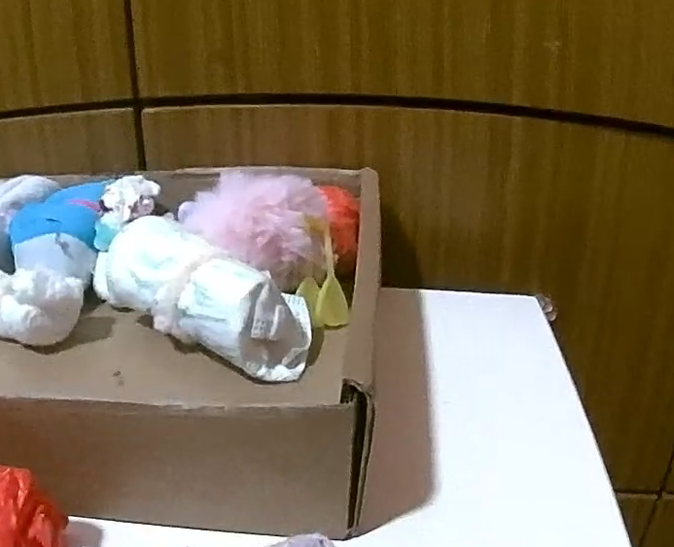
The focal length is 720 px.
1. Report the depth value at pixel (372, 73). Roughly is fine.
36 cm.
2. If I'm looking through this camera, how far away is pixel (174, 537)? Roughly is fine.
Looks like 19 cm.
3. Need depth of pixel (263, 86) from the camera. Roughly is fine.
36 cm, roughly.
